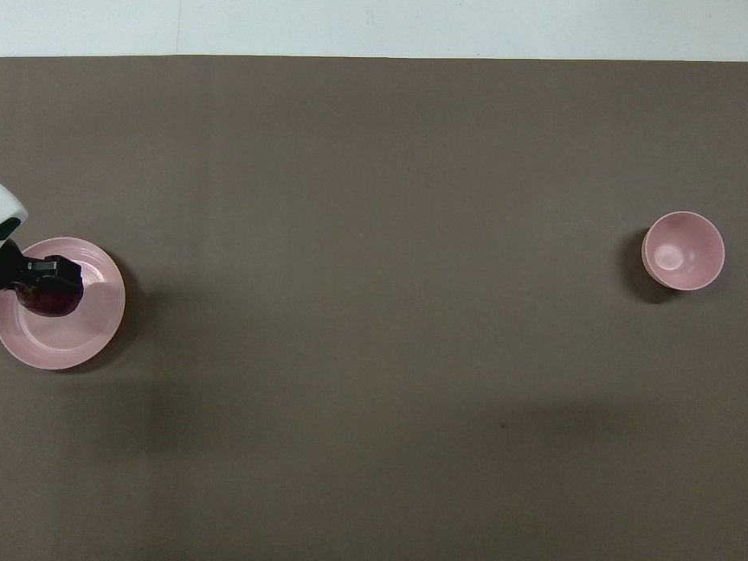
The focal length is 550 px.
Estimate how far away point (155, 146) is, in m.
0.899
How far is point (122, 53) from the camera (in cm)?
93.0
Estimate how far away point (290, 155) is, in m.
0.905
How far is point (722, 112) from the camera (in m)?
0.925
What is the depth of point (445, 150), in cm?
90.9
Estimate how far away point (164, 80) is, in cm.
92.6
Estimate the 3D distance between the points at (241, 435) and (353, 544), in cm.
23.4
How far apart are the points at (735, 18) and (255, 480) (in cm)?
110.2
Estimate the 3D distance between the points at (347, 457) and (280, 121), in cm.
55.2
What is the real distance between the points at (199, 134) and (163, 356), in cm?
35.9
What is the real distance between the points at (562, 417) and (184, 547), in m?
0.599
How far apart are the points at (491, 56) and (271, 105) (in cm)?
37.9
